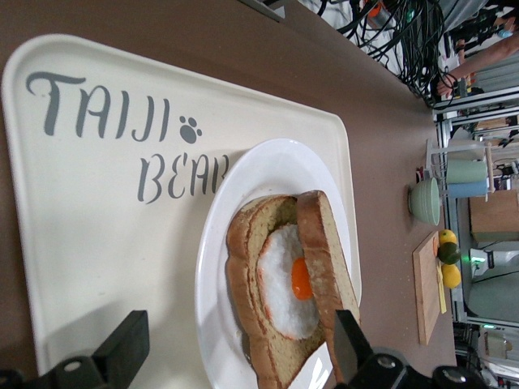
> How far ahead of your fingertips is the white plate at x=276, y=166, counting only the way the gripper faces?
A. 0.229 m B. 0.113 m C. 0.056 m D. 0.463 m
B
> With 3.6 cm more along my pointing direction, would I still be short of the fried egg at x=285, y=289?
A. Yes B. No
A
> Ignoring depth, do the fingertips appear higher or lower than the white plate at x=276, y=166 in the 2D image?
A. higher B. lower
B
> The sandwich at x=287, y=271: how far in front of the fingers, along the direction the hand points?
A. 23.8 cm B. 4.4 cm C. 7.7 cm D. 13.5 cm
C
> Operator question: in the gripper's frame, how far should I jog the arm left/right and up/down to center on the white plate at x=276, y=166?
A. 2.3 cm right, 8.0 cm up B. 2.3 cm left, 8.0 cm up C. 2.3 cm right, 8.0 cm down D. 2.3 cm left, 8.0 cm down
A
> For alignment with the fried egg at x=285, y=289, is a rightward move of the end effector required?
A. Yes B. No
A
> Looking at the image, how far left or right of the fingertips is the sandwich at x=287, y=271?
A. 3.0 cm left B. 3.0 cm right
B
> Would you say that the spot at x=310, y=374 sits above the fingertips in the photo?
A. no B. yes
A
